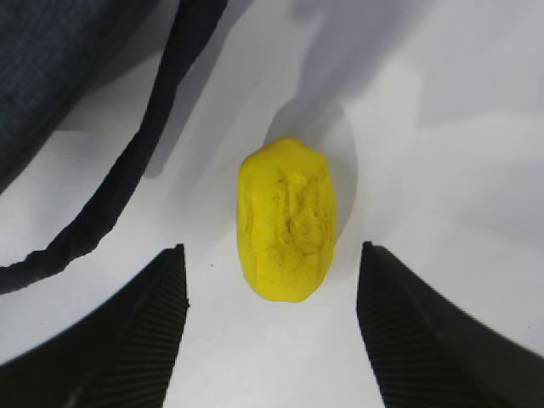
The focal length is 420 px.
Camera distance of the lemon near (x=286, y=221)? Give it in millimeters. Looks like 171mm.
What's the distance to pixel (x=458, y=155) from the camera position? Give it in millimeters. I'd say 196mm.
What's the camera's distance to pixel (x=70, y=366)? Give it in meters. I'd say 0.07m.
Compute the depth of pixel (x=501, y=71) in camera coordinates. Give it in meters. I'd say 0.19m.
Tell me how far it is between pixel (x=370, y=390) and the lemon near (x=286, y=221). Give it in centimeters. roughly 11cm
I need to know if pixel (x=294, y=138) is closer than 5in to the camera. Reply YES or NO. NO
